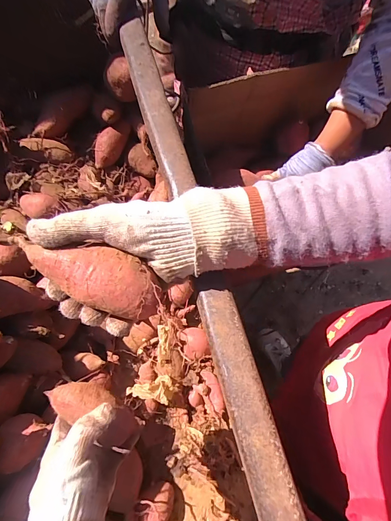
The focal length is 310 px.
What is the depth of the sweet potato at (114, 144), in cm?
63.9
